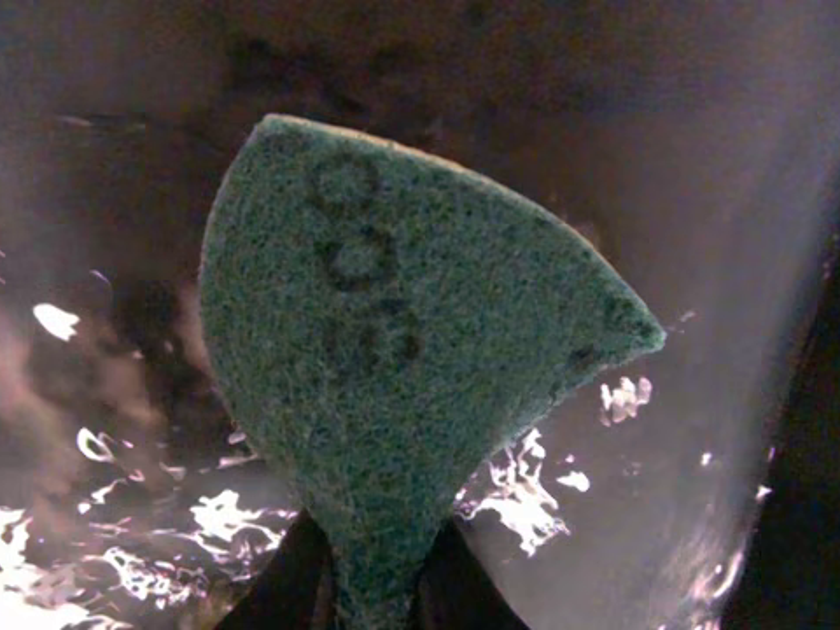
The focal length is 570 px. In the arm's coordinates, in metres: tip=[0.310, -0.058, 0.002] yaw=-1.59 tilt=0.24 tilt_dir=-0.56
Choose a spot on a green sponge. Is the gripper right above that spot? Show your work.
Green sponge: at (417, 308)
Spot straight below the gripper: (366, 517)
Gap right in the image ≈ 0.004 m
Gap up in the image ≈ 0.039 m
Image right, in the arm's axes = (cos(yaw), sin(yaw)) = (cos(-1.59), sin(-1.59)) = (-0.019, -1.000)
Image up, in the arm's axes = (-sin(yaw), cos(yaw)) = (1.000, -0.019)
Move = gap right × image right + gap up × image up = 0.004 × (-0.019, -1.000) + 0.039 × (1.000, -0.019) = (0.039, -0.005) m
Target = tip + move = (0.310, -0.058) + (0.039, -0.005) = (0.349, -0.063) m
Length of the move = √(0.039² + (-0.005)²) = 0.039 m
Lined up (within 0.02 m)? 0.039 ≥ 0.02, so no
